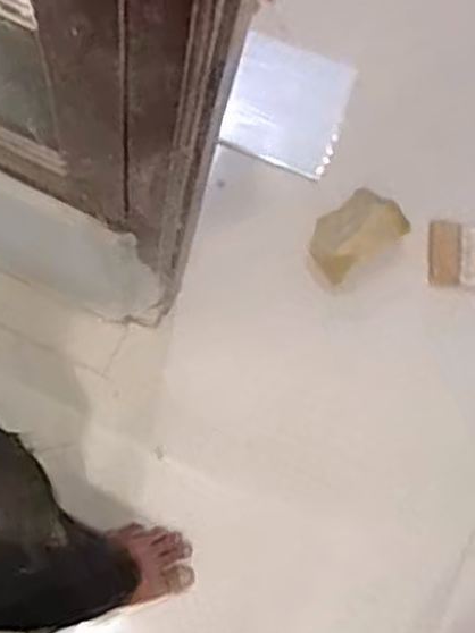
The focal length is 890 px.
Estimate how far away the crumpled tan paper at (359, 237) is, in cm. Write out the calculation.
Edge pixels: (311, 266), (396, 202)
Actual size ≈ 16.9 cm
Size in pixels = √((396 − 311)² + (266 − 202)²) = 106 px
Distance from the camera = focal length × actual size / size in pixels = 890 × 16.9 / 106 = 141.9 cm
